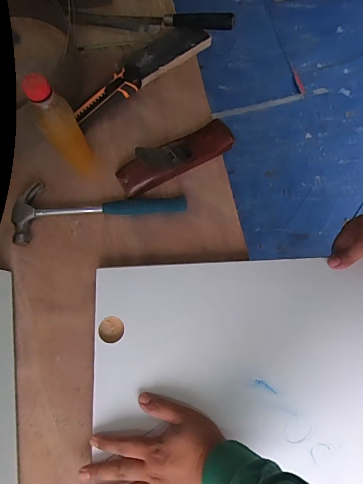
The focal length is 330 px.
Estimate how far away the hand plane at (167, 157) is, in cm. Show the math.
Opposite edges: (118, 181), (228, 127)
Actual size ≈ 20.1 cm
Apparent size = √((228 - 118)² + (181 - 127)²) = 123 px
Depth = focal length · actual size / apparent size = 330 · 20.1 / 123 = 53.9 cm
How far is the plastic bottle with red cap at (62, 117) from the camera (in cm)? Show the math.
Opposite edges: (33, 73), (84, 174)
Actual size ≈ 16.1 cm
Apparent size = √((84 - 33)² + (174 - 73)²) = 113 px
Depth = focal length · actual size / apparent size = 330 · 16.1 / 113 = 47.0 cm
